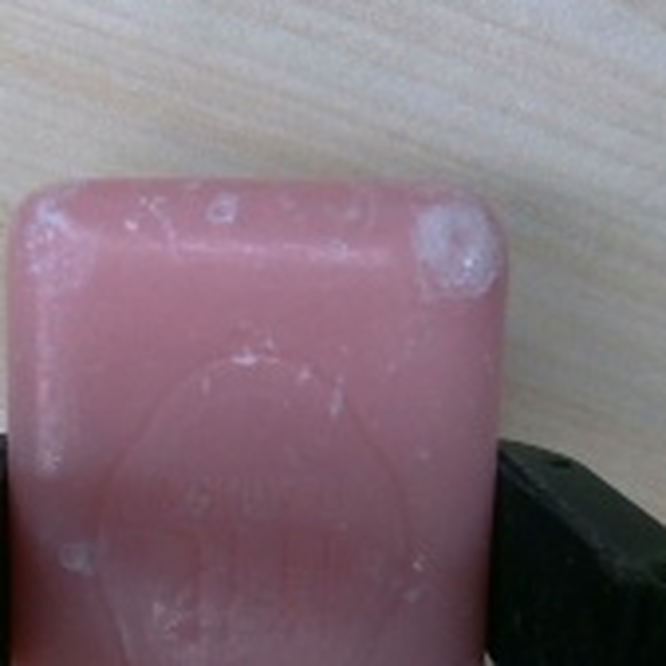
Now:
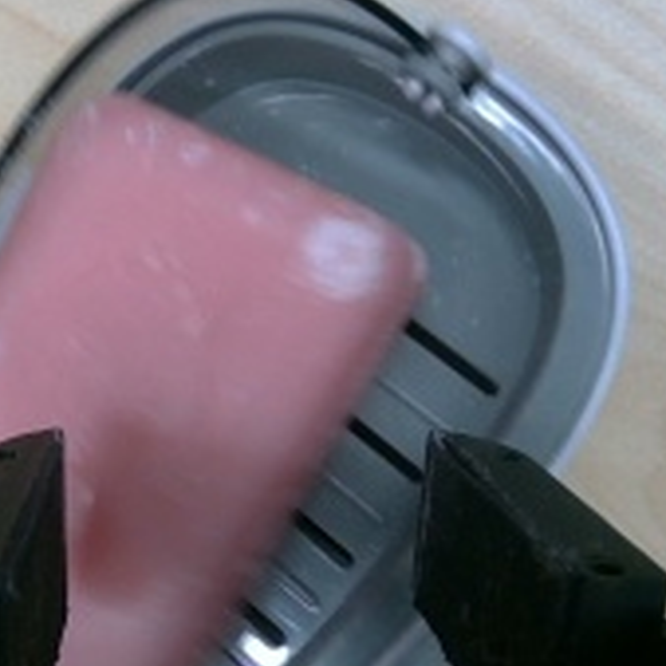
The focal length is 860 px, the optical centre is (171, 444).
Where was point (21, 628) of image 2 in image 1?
on the gripper
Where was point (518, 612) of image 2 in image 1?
on the gripper
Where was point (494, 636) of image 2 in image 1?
on the gripper
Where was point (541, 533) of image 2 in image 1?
on the gripper
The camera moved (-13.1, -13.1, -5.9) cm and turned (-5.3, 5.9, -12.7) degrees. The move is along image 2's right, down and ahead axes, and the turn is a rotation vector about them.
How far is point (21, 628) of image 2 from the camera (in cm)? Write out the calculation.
Same point in image 1: it moves with the camera, so can't triangulate
Depth by eye ≈ 7.6 cm
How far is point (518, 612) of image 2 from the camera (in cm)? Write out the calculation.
Same point in image 1: it moves with the camera, so can't triangulate
Depth by eye ≈ 7.9 cm
